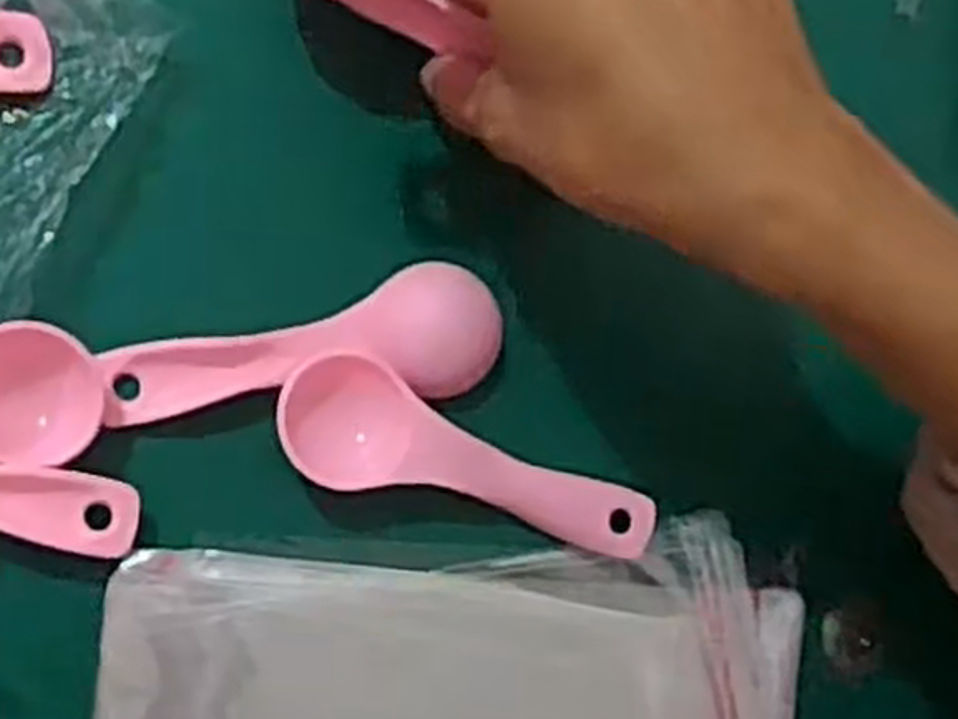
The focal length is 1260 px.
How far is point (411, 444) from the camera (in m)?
0.340
